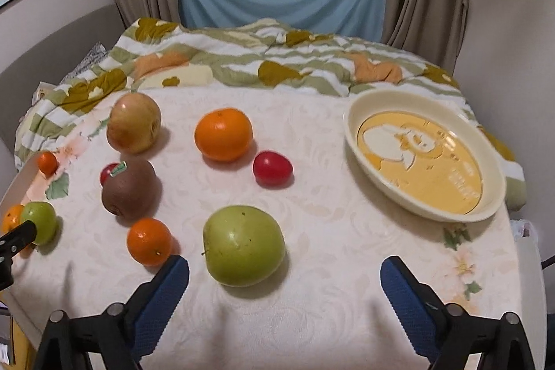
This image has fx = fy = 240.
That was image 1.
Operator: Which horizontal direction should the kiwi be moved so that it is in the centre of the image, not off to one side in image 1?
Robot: right
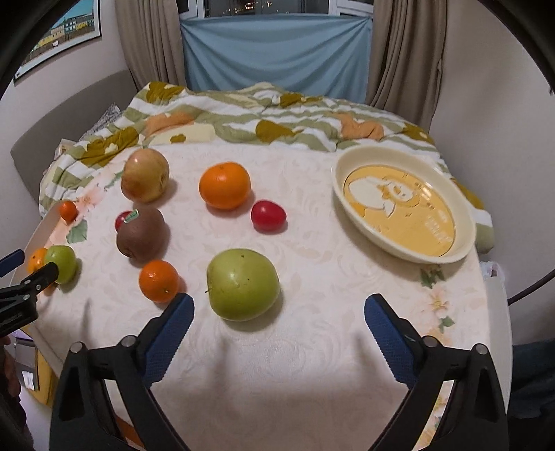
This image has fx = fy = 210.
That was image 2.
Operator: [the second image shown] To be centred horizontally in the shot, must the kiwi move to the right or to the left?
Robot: right
